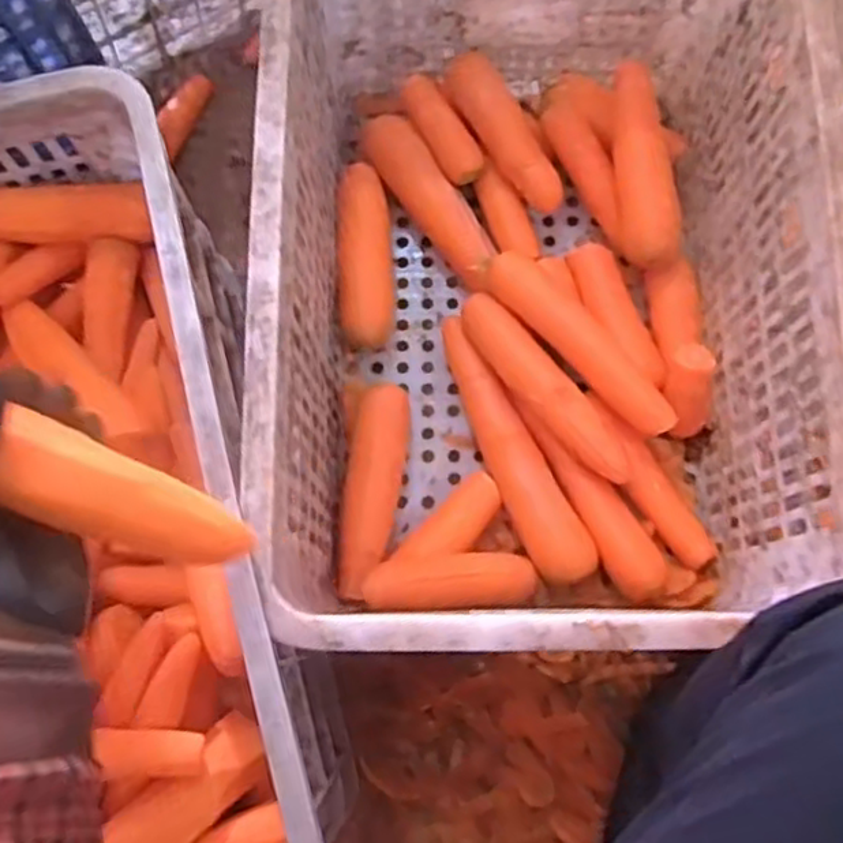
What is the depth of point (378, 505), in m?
0.695
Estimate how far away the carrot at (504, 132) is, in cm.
75.5
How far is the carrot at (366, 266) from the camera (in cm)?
76.3
